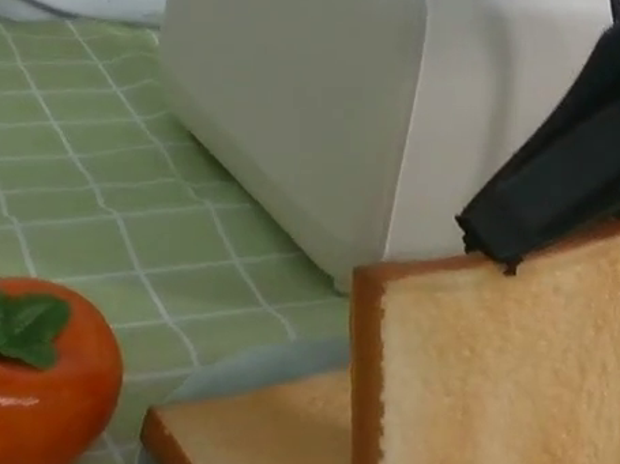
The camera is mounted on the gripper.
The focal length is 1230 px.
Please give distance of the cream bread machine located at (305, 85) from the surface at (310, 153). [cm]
Approximately 3.1 centimeters
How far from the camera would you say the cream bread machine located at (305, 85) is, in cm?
Approximately 55.3 centimeters
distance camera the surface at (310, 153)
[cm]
Approximately 55.7 centimeters
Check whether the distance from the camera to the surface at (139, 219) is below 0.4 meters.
No
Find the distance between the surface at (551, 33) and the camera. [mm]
Approximately 524 millimeters
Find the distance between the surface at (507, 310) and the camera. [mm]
Approximately 375 millimeters
